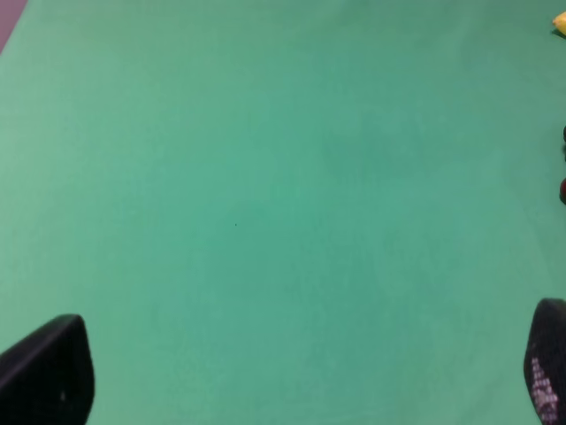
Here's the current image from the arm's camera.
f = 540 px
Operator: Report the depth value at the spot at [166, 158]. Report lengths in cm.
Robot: 42.9
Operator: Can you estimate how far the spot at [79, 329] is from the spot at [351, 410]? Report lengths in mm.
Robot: 267
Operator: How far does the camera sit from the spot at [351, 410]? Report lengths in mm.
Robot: 341
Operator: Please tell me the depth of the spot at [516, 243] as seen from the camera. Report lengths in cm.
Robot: 41.4
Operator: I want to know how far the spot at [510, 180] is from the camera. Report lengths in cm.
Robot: 44.5
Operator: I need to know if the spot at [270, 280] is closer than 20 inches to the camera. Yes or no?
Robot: Yes
